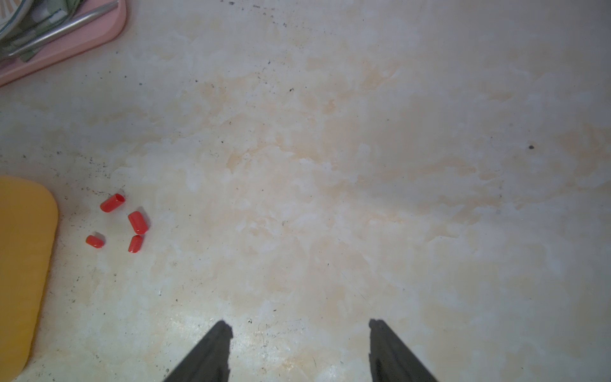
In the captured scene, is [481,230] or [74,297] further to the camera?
[74,297]

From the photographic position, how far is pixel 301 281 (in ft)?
0.705

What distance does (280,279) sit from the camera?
218 mm

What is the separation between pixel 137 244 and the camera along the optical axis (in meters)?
0.238

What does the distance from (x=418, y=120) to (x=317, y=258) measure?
0.528 ft

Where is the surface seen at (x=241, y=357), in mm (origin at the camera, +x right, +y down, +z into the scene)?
(-61, 150, 219)

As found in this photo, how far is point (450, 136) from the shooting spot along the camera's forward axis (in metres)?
0.204

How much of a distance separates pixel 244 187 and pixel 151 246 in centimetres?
12.4

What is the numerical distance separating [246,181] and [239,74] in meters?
0.113

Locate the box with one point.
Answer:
(23, 248)

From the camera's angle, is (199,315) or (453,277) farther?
(199,315)

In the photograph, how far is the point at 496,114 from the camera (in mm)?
199

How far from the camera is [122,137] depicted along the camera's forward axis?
0.254 meters

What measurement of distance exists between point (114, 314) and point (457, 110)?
0.415 metres

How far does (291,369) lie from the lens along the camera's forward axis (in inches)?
8.31

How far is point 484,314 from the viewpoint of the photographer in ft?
0.624

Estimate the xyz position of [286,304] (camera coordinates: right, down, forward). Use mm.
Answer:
(-15, 98, 216)

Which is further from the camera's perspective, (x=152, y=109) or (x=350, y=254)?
(x=152, y=109)
